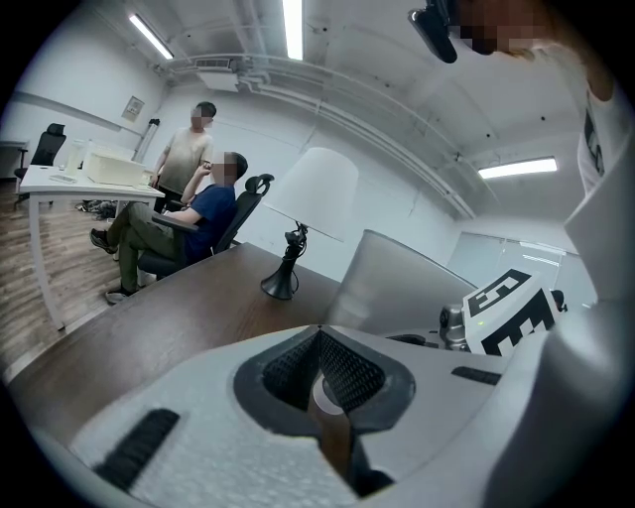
The breadth of the white shade @ (314,194) is about 0.145m.
The photo places the white shade @ (314,194) at a depth of 0.266m.
